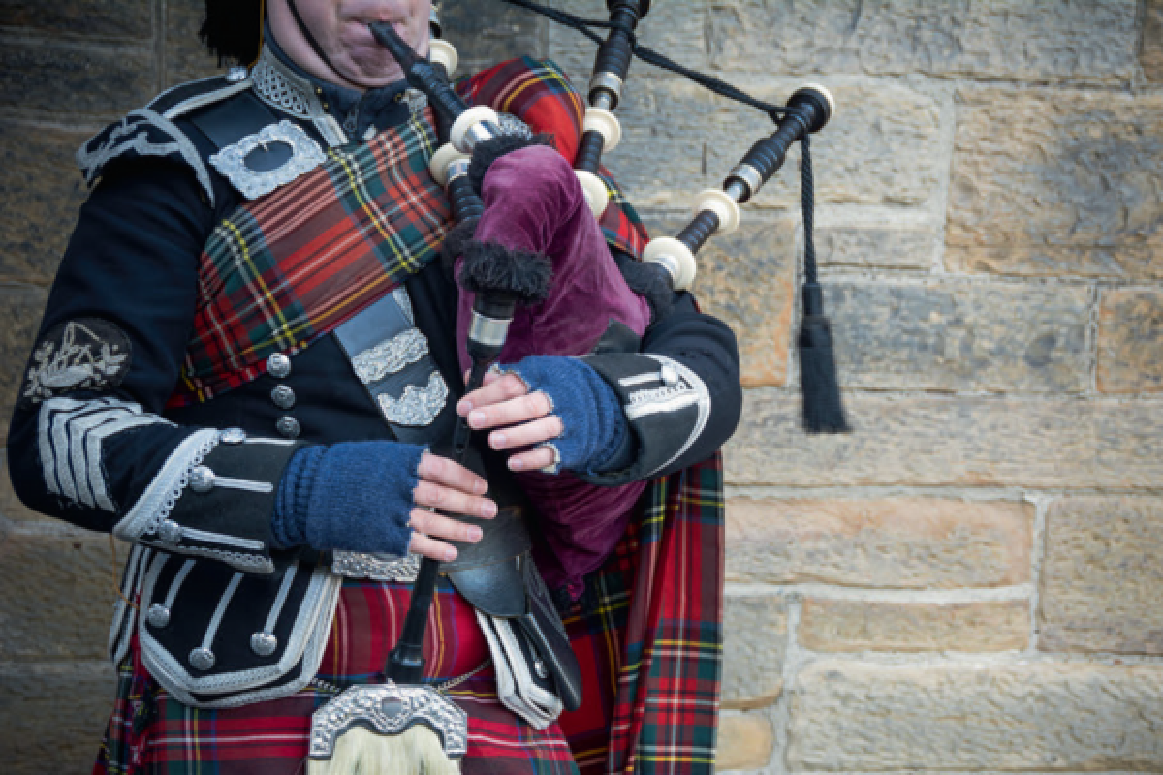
Operator: The jacket cuff at (214,498) — how wide is it in reality?
Robot: about 0.4 ft
Operator: The blue fingerless glove at (347,496) — how wide is it in reality?
Robot: about 0.3 ft
Operator: The epaulette — how wide is it in reality?
Robot: about 0.4 ft
Operator: How far off is the blue fingerless glove at (347,496) from whoever took this picture?
Robot: about 4.8 ft
Operator: I need the length of the black tassel at (815,328).
Robot: about 1.1 ft
